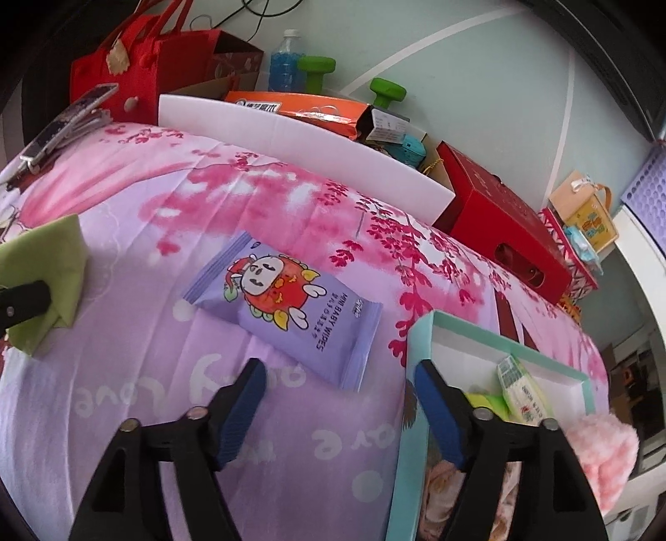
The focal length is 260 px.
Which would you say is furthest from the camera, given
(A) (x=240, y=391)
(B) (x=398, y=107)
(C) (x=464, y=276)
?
(B) (x=398, y=107)

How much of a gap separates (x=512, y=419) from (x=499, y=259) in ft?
1.021

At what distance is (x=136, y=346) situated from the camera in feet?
0.324

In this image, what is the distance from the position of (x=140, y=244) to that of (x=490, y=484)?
0.661 feet

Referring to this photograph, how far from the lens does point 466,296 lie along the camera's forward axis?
21.8cm

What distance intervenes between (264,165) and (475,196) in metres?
0.281

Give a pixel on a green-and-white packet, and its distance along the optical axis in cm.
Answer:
(523, 393), 11.8 cm

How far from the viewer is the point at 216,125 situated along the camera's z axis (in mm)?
231

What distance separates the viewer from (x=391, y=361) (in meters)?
0.152

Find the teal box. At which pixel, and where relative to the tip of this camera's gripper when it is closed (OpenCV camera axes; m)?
(410, 420), offset (0.038, 0.031, -0.008)

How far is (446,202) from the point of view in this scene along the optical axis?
27.1 cm

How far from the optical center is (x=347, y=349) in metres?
0.129

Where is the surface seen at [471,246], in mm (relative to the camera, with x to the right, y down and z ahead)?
(203, -71, 347)

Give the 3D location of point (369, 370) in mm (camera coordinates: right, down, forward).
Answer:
(19, 44, 143)

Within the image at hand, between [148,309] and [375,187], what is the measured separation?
251 mm

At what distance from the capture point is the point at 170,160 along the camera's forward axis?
0.586ft

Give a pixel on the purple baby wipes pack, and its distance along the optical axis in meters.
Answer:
(287, 308), 0.126 meters

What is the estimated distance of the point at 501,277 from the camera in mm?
269

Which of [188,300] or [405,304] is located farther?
[405,304]

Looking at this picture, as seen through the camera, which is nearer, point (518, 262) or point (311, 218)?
point (311, 218)
